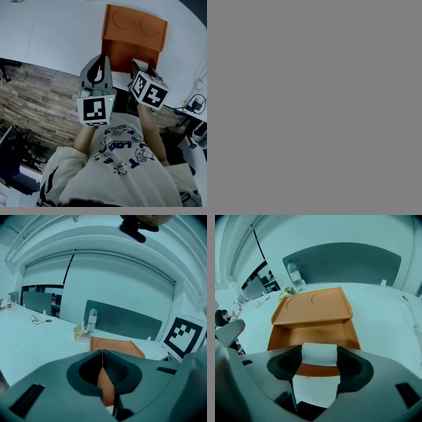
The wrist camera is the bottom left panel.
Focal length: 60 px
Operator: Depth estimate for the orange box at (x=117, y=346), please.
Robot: Close to 28.9 centimeters.
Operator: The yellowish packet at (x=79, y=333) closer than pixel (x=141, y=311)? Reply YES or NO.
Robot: YES.
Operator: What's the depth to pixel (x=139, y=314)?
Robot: Somewhere near 52.6 centimeters.
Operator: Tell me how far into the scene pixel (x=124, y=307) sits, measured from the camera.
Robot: I'd say 78.5 centimeters.
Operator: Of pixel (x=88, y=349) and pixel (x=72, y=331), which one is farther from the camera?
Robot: Pixel (x=72, y=331), by depth.
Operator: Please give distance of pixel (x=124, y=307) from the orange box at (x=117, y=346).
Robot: Roughly 61.0 centimeters.
